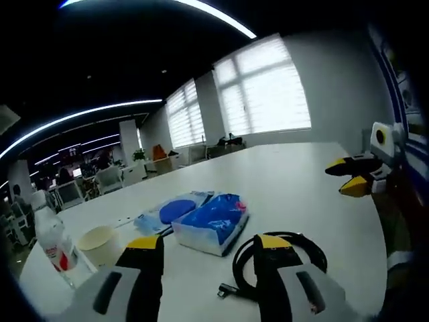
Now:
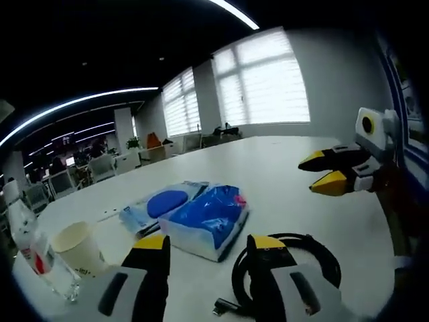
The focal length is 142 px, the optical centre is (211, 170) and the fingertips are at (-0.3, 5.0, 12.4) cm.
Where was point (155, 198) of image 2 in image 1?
[166, 206]
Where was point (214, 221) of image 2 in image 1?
[218, 222]
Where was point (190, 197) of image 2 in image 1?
[197, 205]
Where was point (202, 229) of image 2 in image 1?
[208, 228]
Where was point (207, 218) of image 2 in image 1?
[213, 219]
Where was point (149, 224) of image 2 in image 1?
[163, 228]
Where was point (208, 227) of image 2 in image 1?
[213, 226]
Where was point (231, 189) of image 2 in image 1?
[233, 197]
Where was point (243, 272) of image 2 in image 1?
[243, 263]
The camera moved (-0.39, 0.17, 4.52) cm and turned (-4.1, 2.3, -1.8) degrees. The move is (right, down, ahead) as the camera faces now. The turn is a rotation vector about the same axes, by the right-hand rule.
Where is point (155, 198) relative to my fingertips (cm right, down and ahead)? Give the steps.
In image 1: (166, 206)
Lens distortion: small
Corrected for the turn = (166, 206) rotated by (4.1, -2.3, 1.8) degrees = (159, 194)
Shift in x = 159 - 155 = 4 px, too small to triangulate
Estimated depth ≈ 33.6 cm
Right of the camera ≈ -14.3 cm
Down from the camera ≈ 7.1 cm
Offset = (right, down, depth) - fingertips = (-14.3, 7.1, 33.6) - (-0.3, 5.0, 12.4) = (-14.0, 2.1, 21.2) cm
Between the fingers? no
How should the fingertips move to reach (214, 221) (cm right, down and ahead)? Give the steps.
In image 1: (218, 222)
Lens distortion: too large to triangulate
Estimated depth ≈ 17.9 cm
Right of the camera ≈ 0.4 cm
Down from the camera ≈ 6.8 cm
Offset = (right, down, depth) - fingertips = (0.4, 6.8, 17.9) - (-0.3, 5.0, 12.4) = (0.7, 1.8, 5.5) cm
Between the fingers? no
